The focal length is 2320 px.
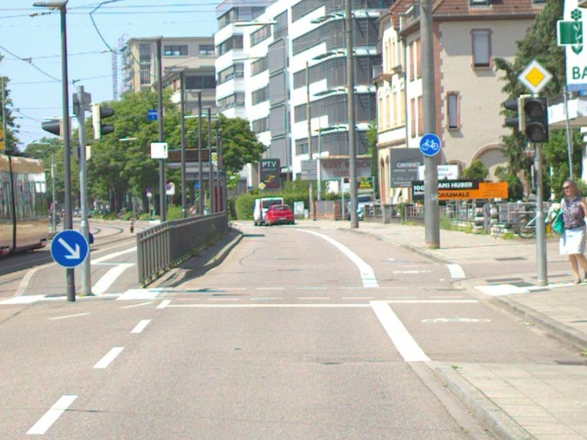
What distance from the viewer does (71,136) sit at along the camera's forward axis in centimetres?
3568

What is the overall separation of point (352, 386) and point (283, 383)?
106cm

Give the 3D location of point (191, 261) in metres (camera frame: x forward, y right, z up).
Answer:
(46.42, -2.03, -0.83)

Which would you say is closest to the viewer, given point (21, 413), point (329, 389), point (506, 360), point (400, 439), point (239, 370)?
point (400, 439)

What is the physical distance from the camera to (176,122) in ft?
154

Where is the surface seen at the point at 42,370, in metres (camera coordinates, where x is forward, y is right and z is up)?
(21.39, -2.32, -1.38)

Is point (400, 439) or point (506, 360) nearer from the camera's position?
point (400, 439)

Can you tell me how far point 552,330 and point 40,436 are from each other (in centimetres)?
1364

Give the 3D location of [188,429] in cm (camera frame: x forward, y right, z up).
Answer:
(1576, -72, -142)

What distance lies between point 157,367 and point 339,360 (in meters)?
2.14

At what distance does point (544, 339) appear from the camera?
26.2 metres

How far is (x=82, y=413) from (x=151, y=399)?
4.07 feet

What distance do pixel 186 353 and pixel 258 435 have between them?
8.08m

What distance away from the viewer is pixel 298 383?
19797 mm

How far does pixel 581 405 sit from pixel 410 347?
8.19 metres

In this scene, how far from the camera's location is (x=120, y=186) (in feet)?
119

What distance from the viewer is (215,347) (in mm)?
24744

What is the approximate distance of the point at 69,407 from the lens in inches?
690

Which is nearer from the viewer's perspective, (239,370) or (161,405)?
(161,405)

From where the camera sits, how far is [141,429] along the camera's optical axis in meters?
15.8

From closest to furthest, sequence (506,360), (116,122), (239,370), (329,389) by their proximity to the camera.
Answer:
(329,389) < (239,370) < (506,360) < (116,122)

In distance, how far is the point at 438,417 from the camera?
1674 centimetres

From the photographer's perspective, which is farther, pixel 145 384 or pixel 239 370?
pixel 239 370
